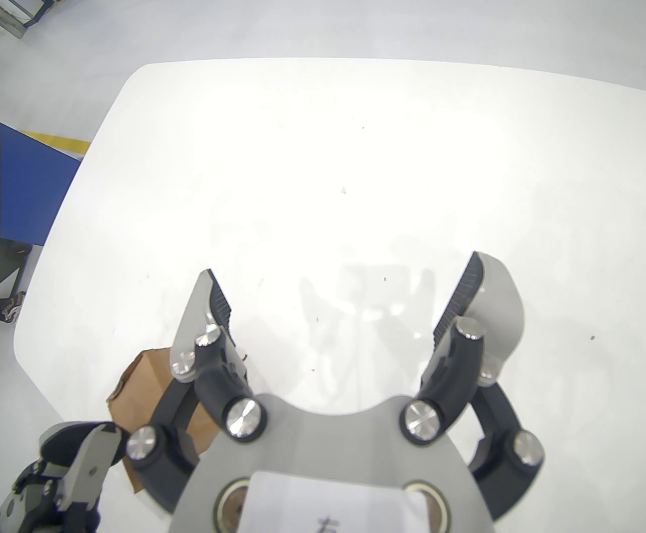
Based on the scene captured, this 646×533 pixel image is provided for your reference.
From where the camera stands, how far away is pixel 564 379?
17.9 centimetres

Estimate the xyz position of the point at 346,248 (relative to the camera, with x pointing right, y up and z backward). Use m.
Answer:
(0.017, 0.006, -0.249)

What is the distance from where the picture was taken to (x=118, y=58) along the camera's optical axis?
1.810m

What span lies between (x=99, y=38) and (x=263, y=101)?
10.884 ft

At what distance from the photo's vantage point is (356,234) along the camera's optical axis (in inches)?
9.83

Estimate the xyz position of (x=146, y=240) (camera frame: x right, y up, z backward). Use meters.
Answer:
(-0.259, 0.018, -0.329)

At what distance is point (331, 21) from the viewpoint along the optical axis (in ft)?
4.183

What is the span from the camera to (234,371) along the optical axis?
7.5 centimetres

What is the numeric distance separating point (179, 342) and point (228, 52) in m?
1.948

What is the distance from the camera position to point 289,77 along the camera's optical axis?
31.9 centimetres

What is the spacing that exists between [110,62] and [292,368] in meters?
2.958

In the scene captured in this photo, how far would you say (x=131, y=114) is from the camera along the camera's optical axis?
411 millimetres

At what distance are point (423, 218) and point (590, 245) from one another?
0.440 feet

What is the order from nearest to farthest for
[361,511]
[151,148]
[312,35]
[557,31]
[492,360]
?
[361,511] → [492,360] → [151,148] → [557,31] → [312,35]

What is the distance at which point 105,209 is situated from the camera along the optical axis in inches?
14.63

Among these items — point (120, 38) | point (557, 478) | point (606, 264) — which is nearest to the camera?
point (557, 478)

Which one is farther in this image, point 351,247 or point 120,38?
point 120,38

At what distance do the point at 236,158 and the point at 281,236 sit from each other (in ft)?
0.439

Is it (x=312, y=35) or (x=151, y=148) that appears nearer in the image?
(x=151, y=148)

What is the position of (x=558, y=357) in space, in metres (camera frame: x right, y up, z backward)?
(0.177, -0.081, -0.183)

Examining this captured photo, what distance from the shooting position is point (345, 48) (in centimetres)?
120.7
